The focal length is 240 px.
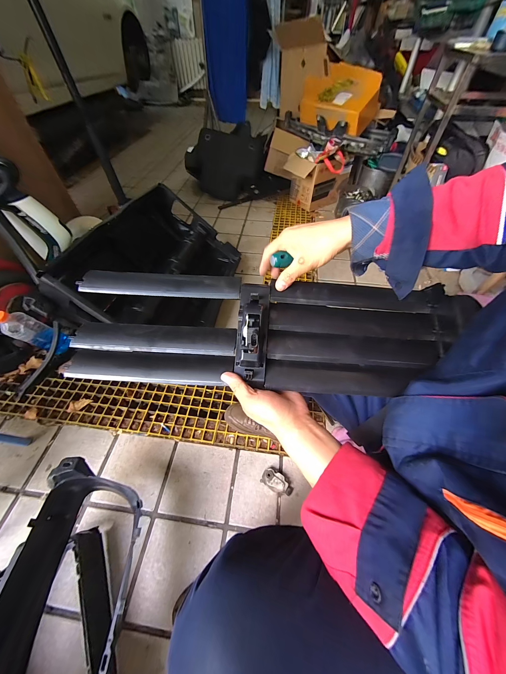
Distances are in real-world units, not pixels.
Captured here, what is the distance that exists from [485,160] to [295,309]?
1.52 metres

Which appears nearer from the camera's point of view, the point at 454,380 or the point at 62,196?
the point at 454,380

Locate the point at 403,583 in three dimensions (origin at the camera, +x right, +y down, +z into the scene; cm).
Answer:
(12.8, 20.9, 20.2)

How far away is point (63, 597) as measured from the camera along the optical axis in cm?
60.2

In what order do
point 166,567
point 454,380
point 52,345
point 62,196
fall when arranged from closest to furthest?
point 454,380
point 166,567
point 52,345
point 62,196

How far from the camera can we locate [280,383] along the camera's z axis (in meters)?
0.38

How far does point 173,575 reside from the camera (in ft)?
2.04

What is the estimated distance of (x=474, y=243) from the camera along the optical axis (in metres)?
0.32

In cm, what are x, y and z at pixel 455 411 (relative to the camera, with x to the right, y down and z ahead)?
(23.0, 8.5, 27.1)

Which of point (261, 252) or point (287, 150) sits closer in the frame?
point (261, 252)

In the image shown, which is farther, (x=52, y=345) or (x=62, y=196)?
(x=62, y=196)

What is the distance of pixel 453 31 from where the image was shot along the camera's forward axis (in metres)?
1.26

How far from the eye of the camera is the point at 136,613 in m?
0.58

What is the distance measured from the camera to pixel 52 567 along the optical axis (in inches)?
22.53

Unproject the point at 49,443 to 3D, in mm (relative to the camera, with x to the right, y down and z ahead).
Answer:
(-701, 366, 822)

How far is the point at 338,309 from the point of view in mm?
412

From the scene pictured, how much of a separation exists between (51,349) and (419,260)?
4.288 feet

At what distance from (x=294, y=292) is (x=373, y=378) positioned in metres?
0.19

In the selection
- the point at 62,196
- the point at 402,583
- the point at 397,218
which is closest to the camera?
the point at 402,583

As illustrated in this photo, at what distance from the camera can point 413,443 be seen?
301 mm

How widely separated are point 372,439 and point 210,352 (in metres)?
0.32

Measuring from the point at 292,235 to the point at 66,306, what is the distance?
0.72 metres

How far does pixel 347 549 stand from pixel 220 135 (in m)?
2.58
